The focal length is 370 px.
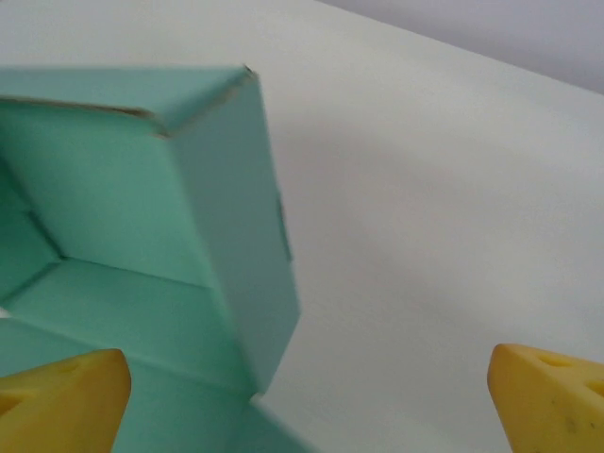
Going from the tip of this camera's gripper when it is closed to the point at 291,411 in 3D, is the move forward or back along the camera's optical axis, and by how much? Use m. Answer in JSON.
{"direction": "forward", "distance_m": 0.116}

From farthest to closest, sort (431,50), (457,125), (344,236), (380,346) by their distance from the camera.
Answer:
(431,50) > (457,125) > (344,236) > (380,346)

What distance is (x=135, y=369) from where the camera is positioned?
155mm

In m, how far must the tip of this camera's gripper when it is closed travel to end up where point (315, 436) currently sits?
0.135

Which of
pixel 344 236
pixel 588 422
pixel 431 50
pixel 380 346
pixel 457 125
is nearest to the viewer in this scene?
pixel 588 422

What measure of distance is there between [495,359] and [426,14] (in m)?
0.424

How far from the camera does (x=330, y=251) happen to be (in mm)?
263

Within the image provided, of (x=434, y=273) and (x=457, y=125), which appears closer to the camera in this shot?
(x=434, y=273)

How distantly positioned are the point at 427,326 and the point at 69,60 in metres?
0.443

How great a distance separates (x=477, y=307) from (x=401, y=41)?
29.9 centimetres

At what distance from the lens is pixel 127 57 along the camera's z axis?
397 millimetres

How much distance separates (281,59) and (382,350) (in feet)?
1.008

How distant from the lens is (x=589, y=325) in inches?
9.07

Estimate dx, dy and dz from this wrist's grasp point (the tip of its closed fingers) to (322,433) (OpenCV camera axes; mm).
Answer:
(9, 80, 109)

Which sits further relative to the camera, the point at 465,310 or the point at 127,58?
the point at 127,58

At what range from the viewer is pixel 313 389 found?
21.5 cm

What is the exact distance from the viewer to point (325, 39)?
1.329 ft

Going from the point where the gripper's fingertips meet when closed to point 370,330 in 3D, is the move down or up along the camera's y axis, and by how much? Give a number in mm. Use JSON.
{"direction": "down", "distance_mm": 31}

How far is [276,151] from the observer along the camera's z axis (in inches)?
12.45

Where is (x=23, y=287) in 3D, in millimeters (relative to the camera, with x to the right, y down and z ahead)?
(-143, 31, 186)

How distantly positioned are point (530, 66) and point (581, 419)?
16.45 inches

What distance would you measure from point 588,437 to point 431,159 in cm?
26.7

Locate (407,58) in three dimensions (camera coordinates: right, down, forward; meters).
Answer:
(0.108, -0.174, 0.382)

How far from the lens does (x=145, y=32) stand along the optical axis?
1.385 feet

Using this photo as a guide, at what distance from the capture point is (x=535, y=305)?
0.238 metres

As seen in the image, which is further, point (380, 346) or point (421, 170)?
point (421, 170)

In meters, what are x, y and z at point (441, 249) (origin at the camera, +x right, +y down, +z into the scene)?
(0.098, 0.017, 0.262)
